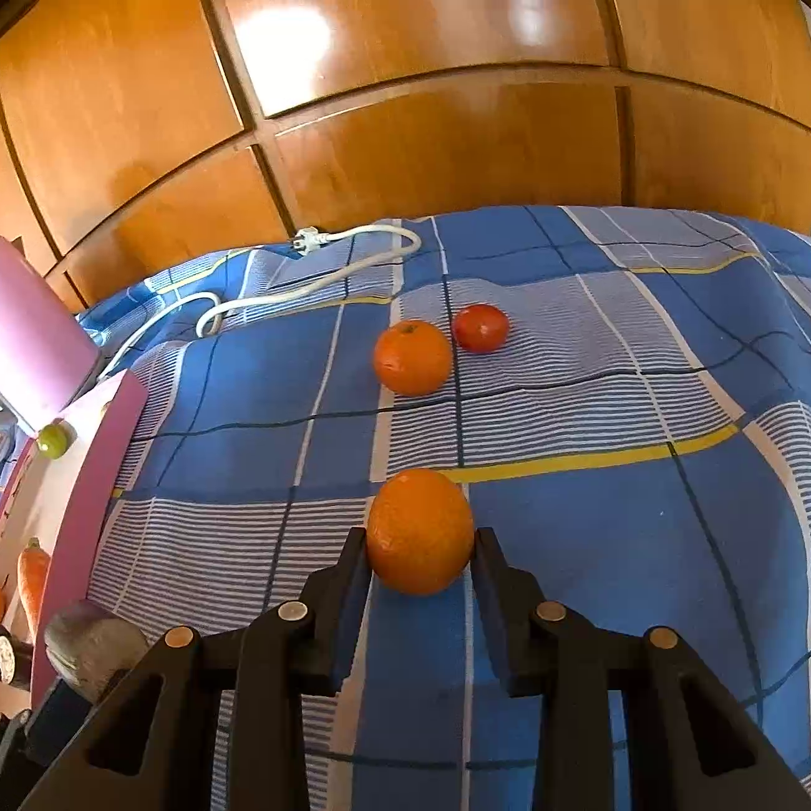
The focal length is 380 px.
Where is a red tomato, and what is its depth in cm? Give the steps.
Position in the image: (480, 328)
Endpoints: (451, 328), (510, 328)
Apparent size = 510 − 451 = 59 px
Real size ≈ 3.2 cm
Depth = focal length × real size ÷ apparent size = 380 × 3.2 ÷ 59 = 20.6 cm
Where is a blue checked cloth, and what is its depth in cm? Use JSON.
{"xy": [616, 562], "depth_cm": 11.7}
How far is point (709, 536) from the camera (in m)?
0.109
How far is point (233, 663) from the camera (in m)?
0.064
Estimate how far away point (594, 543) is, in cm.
12.4
